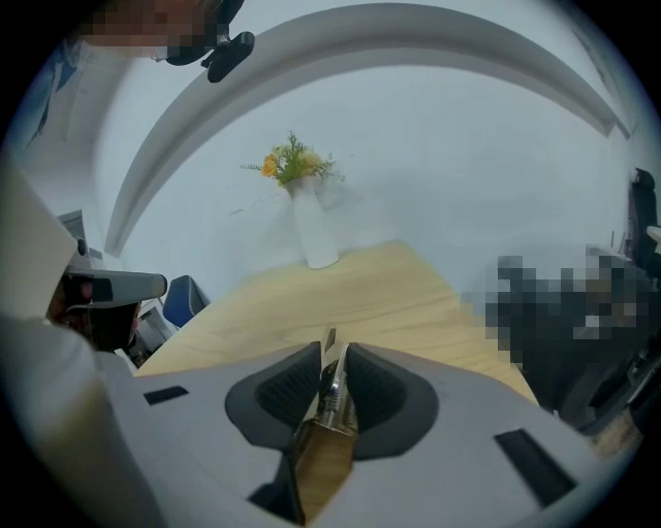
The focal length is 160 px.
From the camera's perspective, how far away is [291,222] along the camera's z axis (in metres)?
0.551

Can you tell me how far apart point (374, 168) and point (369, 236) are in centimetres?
22.6

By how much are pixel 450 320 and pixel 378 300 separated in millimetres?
109

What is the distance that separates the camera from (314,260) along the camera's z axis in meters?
0.444

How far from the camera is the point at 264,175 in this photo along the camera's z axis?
1.130 ft

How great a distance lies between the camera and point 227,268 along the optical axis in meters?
0.681

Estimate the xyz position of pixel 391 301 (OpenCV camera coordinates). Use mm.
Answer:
(93, 59, 225)

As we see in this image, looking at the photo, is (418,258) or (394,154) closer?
(418,258)

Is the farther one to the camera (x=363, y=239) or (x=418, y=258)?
(x=363, y=239)

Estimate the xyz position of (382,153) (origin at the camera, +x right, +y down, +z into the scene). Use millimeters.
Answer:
(167, -354, 425)

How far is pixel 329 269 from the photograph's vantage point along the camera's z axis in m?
0.422

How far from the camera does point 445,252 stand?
1.606ft

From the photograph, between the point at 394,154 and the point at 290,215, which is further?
the point at 290,215

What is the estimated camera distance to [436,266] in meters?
0.510

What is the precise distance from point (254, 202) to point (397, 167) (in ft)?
1.731

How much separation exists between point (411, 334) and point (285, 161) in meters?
0.430

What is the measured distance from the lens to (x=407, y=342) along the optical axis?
5.92 inches

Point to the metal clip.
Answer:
[328, 397]
